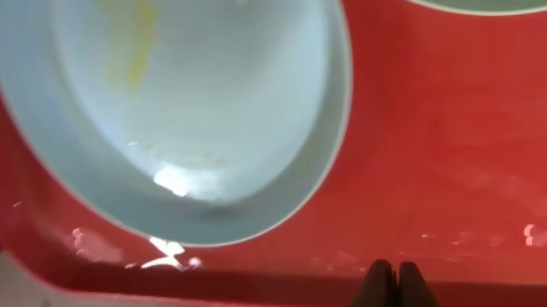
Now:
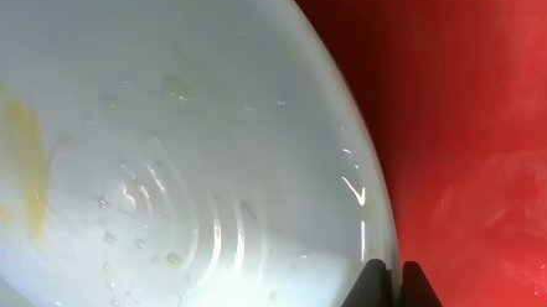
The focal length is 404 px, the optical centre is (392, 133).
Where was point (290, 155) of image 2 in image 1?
[325, 104]
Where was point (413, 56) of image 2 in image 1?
[386, 54]
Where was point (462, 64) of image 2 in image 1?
[408, 57]
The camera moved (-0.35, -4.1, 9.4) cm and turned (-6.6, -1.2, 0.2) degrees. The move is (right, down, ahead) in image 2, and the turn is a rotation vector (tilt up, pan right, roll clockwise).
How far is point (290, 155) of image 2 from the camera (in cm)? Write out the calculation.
In image 1: (325, 104)
Lens distortion: small
With the camera's turn undone = (325, 104) rotated by (6.6, 1.2, -0.2) degrees = (333, 57)
Disparity in y = 57 - 155 = -98 px
Pixels from centre = 57 - 133 = -76 px
Depth = (focal length * move down - pixels from centre * move ahead) / disparity = (404 * (-4.1) - (-76) * 9.4) / (-98) = (-1656.4 - (-714.4)) / (-98) = -942 / (-98) = 9.6 cm
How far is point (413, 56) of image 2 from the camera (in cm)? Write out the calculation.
In image 1: (386, 54)
Lens distortion: small
With the camera's turn undone = (386, 54) rotated by (6.6, 1.2, -0.2) degrees = (394, 4)
Disparity in y = 4 - 56 = -52 px
Pixels from centre = 4 - 133 = -129 px
Depth = (focal length * move down - pixels from centre * move ahead) / disparity = (404 * (-4.1) - (-129) * 9.4) / (-52) = (-1656.4 - (-1212.6)) / (-52) = -443.8 / (-52) = 8.5 cm
